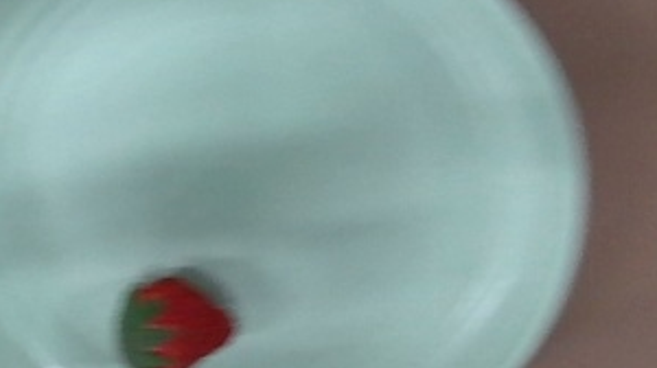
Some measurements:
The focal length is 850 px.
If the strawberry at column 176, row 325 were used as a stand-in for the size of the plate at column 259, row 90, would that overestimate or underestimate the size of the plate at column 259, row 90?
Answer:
Underestimate
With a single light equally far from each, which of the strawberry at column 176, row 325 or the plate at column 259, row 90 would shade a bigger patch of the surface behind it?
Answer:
The plate
